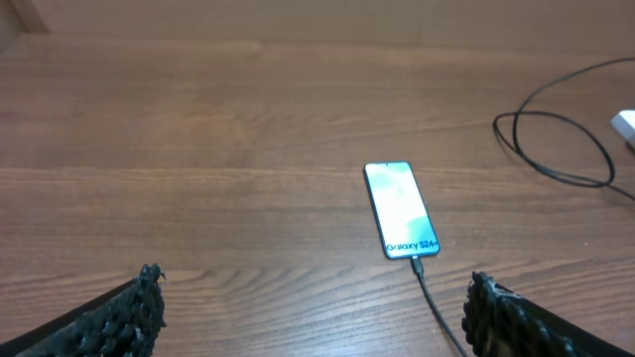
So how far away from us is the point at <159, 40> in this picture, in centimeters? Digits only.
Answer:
69.6
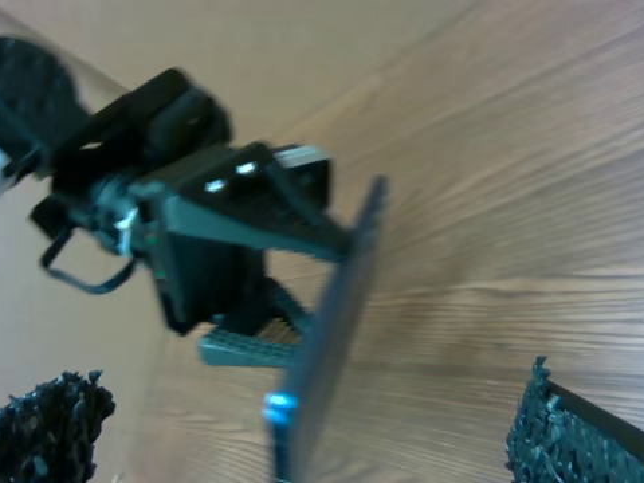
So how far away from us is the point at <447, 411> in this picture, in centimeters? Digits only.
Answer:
35.6
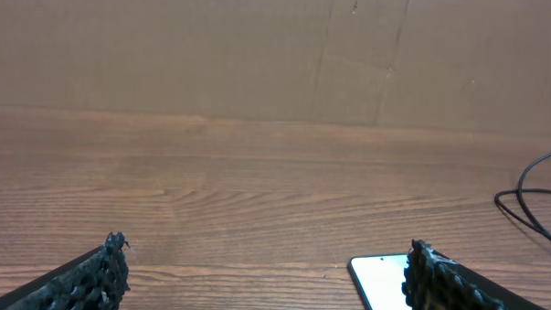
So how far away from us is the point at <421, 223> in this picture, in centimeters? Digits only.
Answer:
38.6
